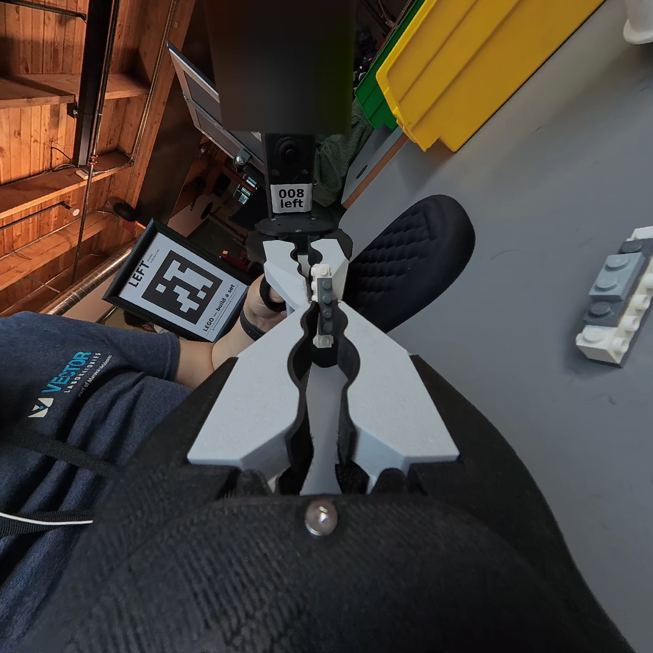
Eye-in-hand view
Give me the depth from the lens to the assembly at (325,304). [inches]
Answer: Roughly 5.7 inches.
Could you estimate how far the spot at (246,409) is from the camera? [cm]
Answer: Close to 7.6 centimetres.
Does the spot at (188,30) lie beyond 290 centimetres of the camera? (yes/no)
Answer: Yes
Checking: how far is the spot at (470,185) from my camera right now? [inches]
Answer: 8.9 inches or so.
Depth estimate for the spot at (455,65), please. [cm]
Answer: Roughly 23.4 centimetres from the viewpoint.
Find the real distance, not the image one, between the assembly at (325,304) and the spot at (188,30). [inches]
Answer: ~220.2 inches
